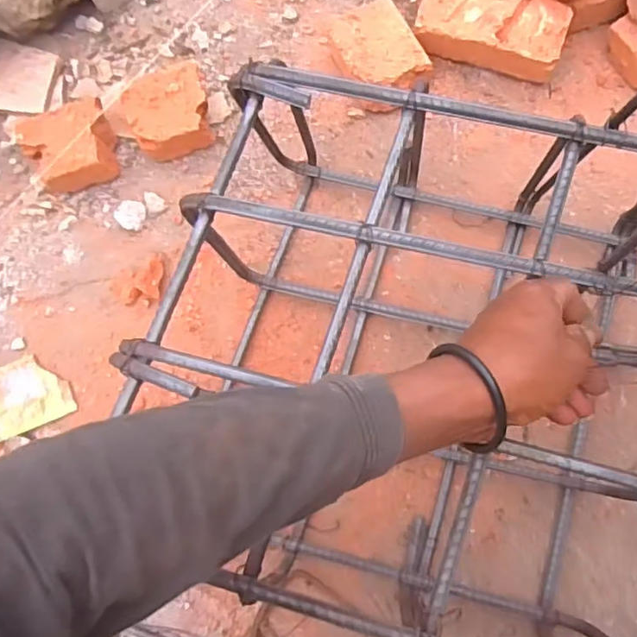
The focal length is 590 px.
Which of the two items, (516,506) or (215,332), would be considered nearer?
(516,506)

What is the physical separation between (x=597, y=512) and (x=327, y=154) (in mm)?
457

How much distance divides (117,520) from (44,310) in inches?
18.54

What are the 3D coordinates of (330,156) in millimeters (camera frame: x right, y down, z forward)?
(18, -179, 648)

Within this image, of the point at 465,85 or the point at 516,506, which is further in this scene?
the point at 465,85

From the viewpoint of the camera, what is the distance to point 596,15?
620 millimetres

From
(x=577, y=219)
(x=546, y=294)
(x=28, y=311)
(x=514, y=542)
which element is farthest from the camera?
(x=28, y=311)

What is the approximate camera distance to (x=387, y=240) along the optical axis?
39.7cm

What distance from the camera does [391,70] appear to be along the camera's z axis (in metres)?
0.607

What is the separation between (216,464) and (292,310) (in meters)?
0.373

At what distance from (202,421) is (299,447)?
0.043 m

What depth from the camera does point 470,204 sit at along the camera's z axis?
0.597 meters

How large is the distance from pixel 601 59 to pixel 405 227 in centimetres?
29.6

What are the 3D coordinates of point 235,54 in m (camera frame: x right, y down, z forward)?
(-0.091, -0.307, 0.696)

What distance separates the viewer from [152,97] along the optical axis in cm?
63.4

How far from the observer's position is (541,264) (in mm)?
378

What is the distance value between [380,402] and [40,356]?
0.477m

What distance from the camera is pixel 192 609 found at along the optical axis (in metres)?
0.551

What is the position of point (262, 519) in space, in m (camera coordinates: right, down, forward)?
(-0.022, 0.086, 0.258)

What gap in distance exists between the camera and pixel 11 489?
0.223 metres

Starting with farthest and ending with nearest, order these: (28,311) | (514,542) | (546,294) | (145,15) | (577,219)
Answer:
(145,15) > (28,311) > (577,219) > (514,542) > (546,294)

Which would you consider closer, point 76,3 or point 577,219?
point 577,219

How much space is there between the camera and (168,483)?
0.789 ft
